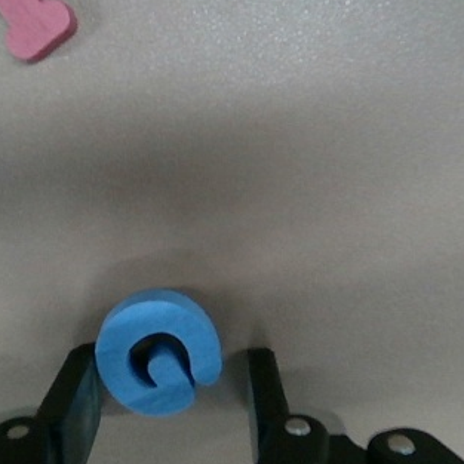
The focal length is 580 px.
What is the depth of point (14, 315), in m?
0.151
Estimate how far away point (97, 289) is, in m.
0.150
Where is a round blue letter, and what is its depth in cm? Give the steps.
Pixel: (159, 352)
Opposite edges: (111, 395), (202, 309)
Apparent size = sqrt((202 - 111)^2 + (395 - 309)^2) = 125 px
Actual size: about 3.2 cm
Distance from the camera = focal length * actual size / apparent size = 580 * 3.2 / 125 = 14.8 cm
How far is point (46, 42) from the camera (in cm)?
13.2
